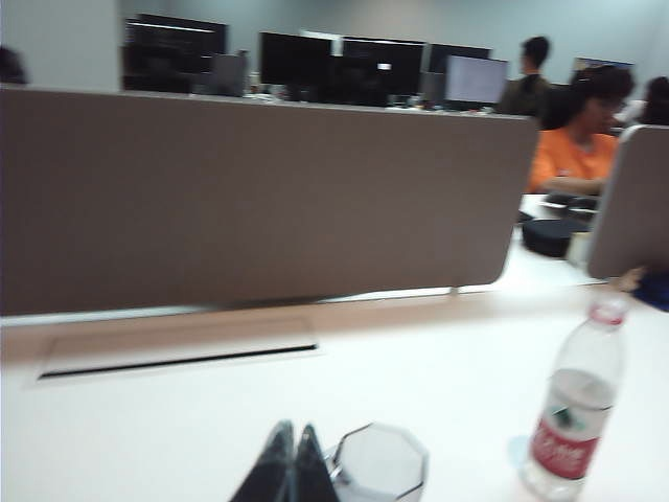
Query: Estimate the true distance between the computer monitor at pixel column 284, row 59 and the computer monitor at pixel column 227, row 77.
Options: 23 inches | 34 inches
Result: 23 inches
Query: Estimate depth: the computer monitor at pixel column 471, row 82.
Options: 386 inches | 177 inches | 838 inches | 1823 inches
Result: 177 inches
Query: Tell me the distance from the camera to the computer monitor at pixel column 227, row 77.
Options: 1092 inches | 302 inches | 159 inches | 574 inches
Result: 159 inches
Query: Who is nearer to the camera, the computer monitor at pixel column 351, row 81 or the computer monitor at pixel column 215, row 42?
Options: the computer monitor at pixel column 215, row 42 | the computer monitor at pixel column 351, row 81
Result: the computer monitor at pixel column 351, row 81
